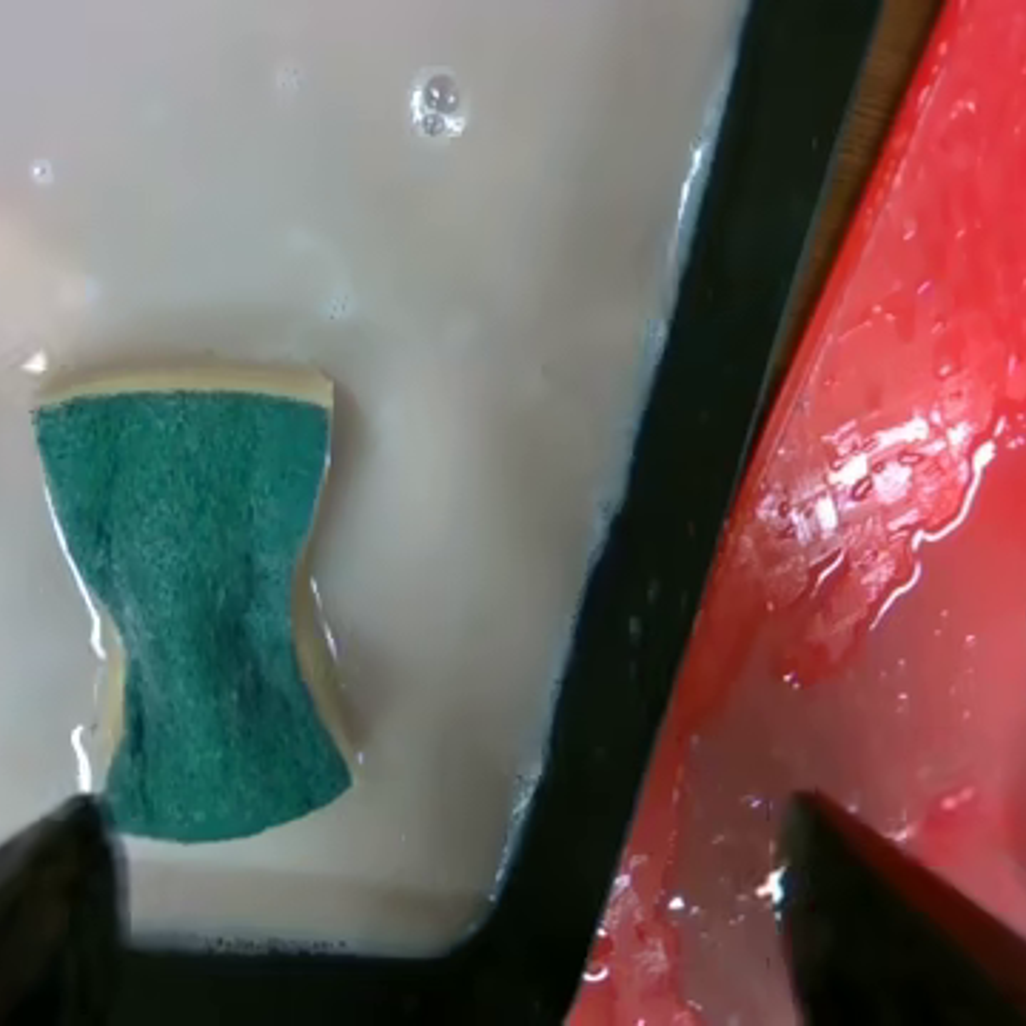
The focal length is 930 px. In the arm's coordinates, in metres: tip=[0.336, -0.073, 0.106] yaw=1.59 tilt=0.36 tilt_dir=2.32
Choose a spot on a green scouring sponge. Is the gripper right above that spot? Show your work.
Green scouring sponge: at (200, 611)
Going straight down, the gripper lands at: (310, 560)
Offset right in the image ~ -0.024 m
Offset up in the image ~ -0.003 m
Image right, in the arm's axes = (cos(yaw), sin(yaw)) = (cos(1.59), sin(1.59)) = (-0.019, 1.000)
Image up, in the arm's axes = (-sin(yaw), cos(yaw)) = (-1.000, -0.019)
Move = offset right * image right + offset up * image up = -0.024 * (-0.019, 1.000) + (-0.003) * (-1.000, -0.019) = (0.003, -0.024) m
New position = tip + move = (0.336, -0.073) + (0.003, -0.024) = (0.339, -0.097) m
Distance to move = sqrt(0.003**2 + (-0.024)**2) = 0.024 m
Lined up (within 0.02 m)? 0.024 >= 0.02, so no
